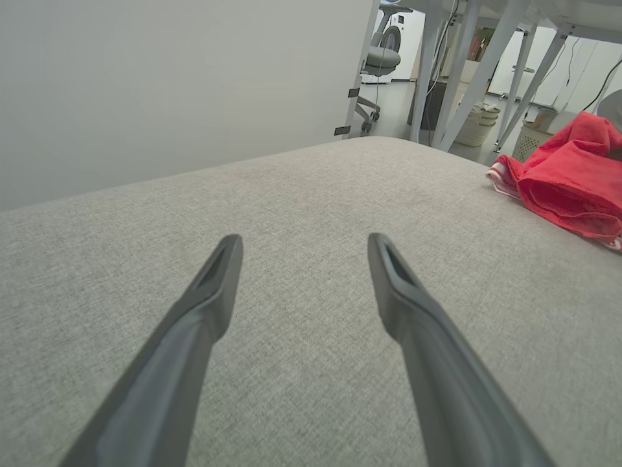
Could you tell me how far apart the spot at (x=2, y=70) and the spot at (x=56, y=301) really are? No need to be exact. About 0.35 m
From the viewpoint of this shot, is the spot at (x=259, y=368) under 0.3 m away? Yes
Give me the depth of the spot at (x=245, y=428). No need to be exact. About 0.11 m
Give me the depth of the spot at (x=308, y=323). No need to be exact. About 0.15 m
How far off is the spot at (x=153, y=126) from whoever took this picture? No need to be exact. About 0.46 m
